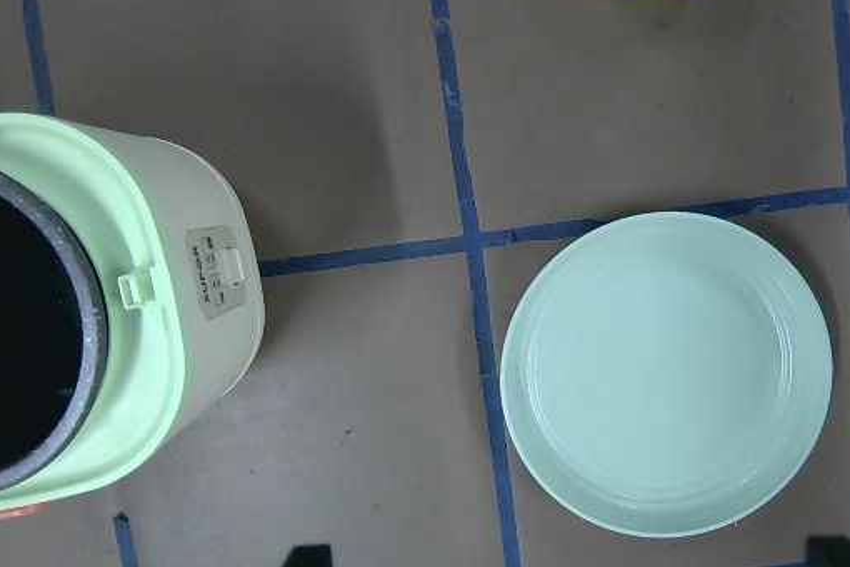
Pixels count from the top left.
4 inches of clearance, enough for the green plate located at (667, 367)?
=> No
